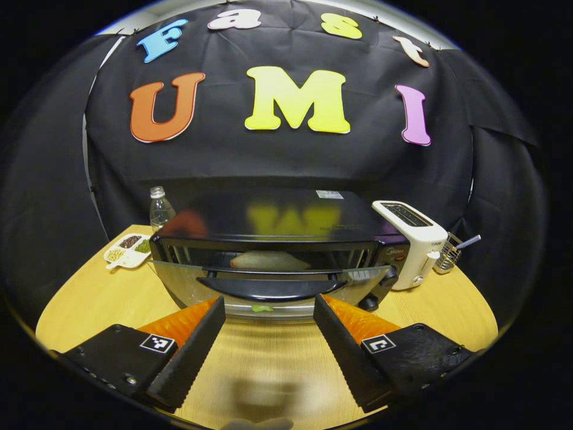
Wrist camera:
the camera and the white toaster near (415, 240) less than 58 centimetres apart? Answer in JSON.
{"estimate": true}
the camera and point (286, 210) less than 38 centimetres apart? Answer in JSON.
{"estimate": true}
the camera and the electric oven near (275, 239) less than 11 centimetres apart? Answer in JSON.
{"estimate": false}
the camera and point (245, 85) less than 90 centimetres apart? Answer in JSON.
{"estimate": true}
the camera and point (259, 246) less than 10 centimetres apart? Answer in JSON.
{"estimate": false}
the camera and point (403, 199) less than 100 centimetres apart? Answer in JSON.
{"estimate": true}
